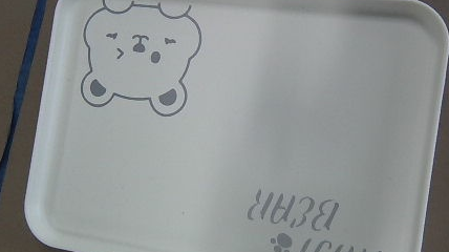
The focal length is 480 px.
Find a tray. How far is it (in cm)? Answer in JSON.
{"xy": [235, 135], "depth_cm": 37.3}
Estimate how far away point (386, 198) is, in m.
0.345
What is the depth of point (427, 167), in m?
0.337
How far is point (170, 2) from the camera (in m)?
0.390
